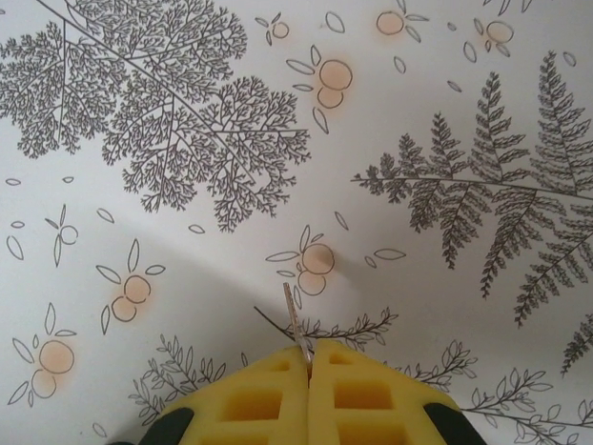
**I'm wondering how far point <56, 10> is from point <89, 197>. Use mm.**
Approx. 71 mm

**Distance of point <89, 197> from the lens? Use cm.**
Approx. 12.9 cm

